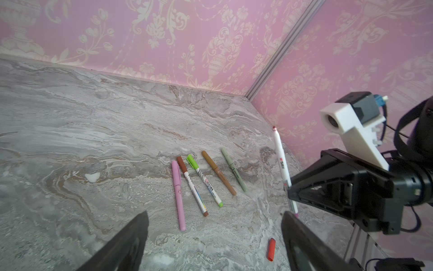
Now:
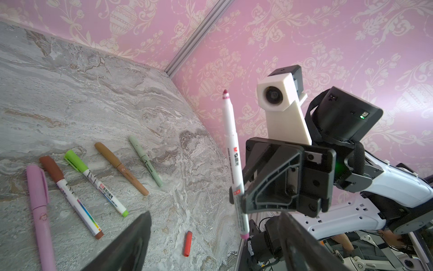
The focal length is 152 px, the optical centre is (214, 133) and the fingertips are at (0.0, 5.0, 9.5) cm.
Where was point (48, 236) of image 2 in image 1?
[181, 203]
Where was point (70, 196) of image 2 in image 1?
[191, 183]
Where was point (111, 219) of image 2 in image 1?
[212, 206]
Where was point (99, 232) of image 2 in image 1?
[205, 211]
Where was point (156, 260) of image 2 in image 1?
[244, 251]
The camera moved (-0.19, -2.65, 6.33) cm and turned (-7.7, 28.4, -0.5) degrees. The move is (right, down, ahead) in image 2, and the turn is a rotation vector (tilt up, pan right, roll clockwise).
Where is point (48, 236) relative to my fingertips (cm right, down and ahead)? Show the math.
Same point in image 1: (181, 203)
Lens distortion: small
Corrected for the turn = (181, 203) rotated by (7.7, -28.4, 0.5) degrees = (88, 194)
Parallax in y = 194 - 236 = -42 px
Pixels from centre = 194 - 133 = 61 px
Depth = (focal length * move down - pixels from centre * move ahead) / parallax = (152 * (-2.65) - 61 * 6.33) / (-42) = (-402.8 - 386.13) / (-42) = -788.93 / (-42) = 18.8 cm
Right of the camera ~ -20.7 cm
Down from the camera ~ 12.0 cm
From the fingertips = (right, down, depth) - fingertips = (-20.7, 12.0, 18.8) - (0.0, 5.0, 9.5) = (-20.7, 7.0, 9.3) cm
Between the fingers? no
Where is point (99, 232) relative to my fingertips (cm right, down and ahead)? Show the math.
Same point in image 1: (205, 211)
Lens distortion: small
Corrected for the turn = (205, 211) rotated by (7.7, -28.4, 0.5) degrees = (122, 197)
Parallax in y = 197 - 232 = -35 px
Pixels from centre = 197 - 133 = 64 px
Depth = (focal length * move down - pixels from centre * move ahead) / parallax = (152 * (-2.65) - 64 * 6.33) / (-35) = (-402.8 - 405.12) / (-35) = -807.92 / (-35) = 23.1 cm
Right of the camera ~ -17.6 cm
Down from the camera ~ 14.1 cm
From the fingertips = (right, down, depth) - fingertips = (-17.6, 14.1, 23.1) - (0.0, 5.0, 9.5) = (-17.6, 9.1, 13.6) cm
Between the fingers? no
